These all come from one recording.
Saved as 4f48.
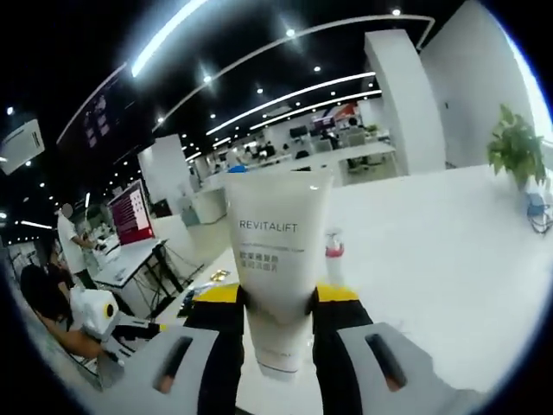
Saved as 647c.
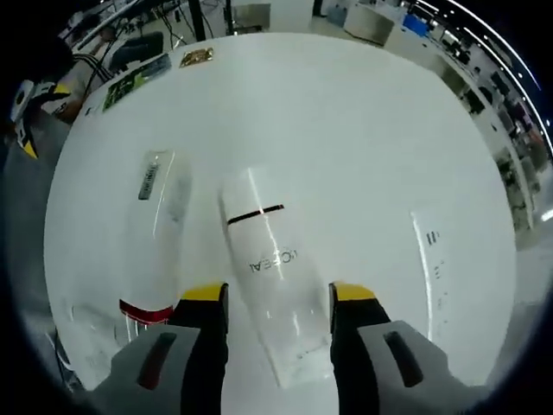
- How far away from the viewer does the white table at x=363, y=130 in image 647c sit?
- 0.6 ft
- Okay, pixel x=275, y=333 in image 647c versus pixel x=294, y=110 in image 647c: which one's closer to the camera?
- Pixel x=275, y=333 in image 647c
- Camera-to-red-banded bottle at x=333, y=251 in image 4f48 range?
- 1.1 ft
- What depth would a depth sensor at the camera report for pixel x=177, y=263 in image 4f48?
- 6.2 ft
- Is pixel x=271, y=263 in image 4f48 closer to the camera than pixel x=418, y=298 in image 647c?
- Yes
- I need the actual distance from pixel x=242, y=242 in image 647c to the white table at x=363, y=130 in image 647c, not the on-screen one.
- 0.6 ft
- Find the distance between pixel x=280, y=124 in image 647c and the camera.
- 0.6 ft
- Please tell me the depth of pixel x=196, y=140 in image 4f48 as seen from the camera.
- 16.5 ft
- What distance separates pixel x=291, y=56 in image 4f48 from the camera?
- 9.1 ft
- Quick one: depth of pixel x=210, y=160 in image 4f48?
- 17.3 ft
